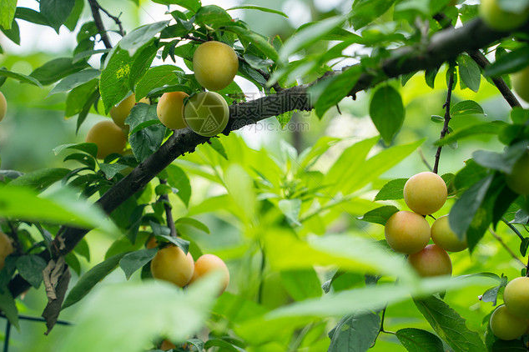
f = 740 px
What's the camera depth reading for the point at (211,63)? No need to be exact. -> 20 in
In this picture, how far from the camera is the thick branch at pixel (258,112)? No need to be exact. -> 21 in
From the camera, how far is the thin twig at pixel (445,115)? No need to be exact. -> 21 in
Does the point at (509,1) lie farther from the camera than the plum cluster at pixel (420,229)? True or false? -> False
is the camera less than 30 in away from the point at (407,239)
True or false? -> True
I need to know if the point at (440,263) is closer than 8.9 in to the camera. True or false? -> False
